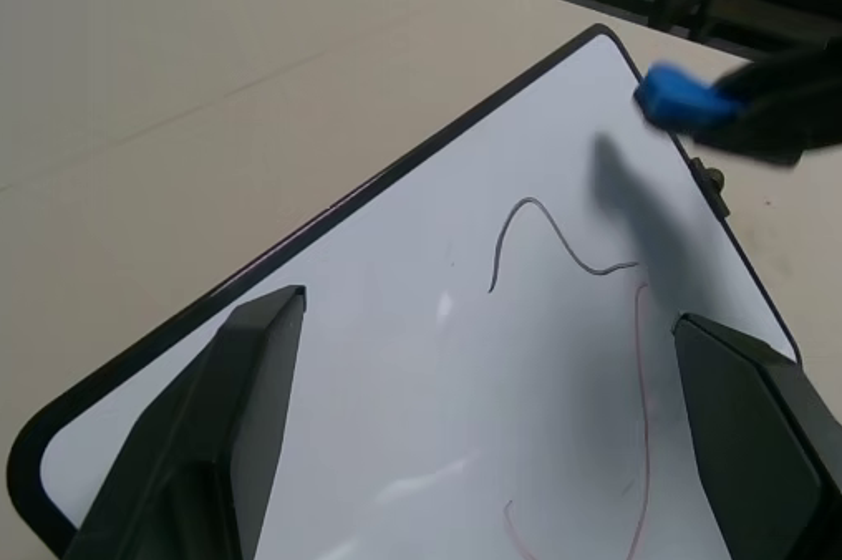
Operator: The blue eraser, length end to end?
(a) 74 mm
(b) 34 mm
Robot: b
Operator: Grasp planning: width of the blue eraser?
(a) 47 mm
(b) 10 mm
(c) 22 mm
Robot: c
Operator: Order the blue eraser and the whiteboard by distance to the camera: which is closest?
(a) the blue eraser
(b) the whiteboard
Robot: b
